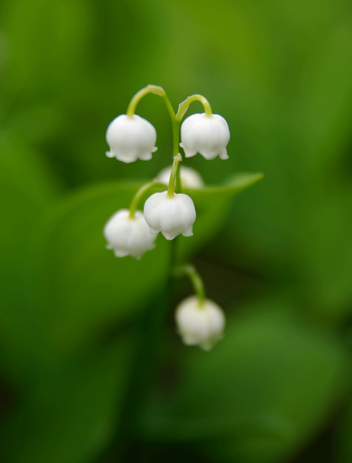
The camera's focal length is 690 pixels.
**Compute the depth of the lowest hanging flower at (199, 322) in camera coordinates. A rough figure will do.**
12 centimetres

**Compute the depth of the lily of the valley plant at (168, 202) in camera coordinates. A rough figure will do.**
10 centimetres

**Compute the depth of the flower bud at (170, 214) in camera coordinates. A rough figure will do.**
10 centimetres

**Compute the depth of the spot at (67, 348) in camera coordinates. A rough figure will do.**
15 centimetres

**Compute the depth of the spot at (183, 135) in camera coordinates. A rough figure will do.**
10 centimetres

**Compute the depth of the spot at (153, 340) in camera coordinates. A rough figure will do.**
13 centimetres

